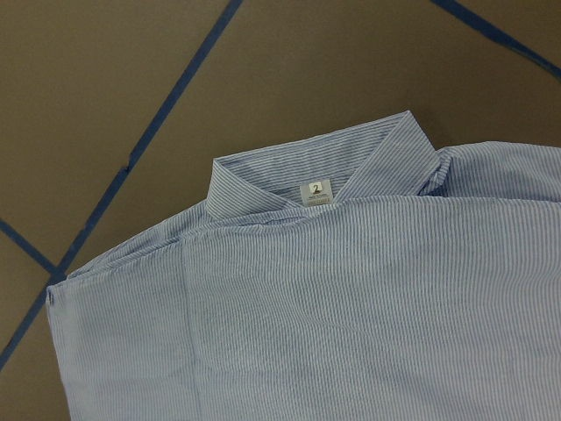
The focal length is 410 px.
In camera coordinates, pixel (243, 81) has a depth of 0.342 m.
The range from the camera to pixel (184, 348) is 0.340 m.
The vector from pixel (106, 183) to pixel (48, 247) has a length of 0.087 m.
Comparing how far pixel (53, 67) and pixel (472, 151) are from the camera, the nearer is pixel (472, 151).
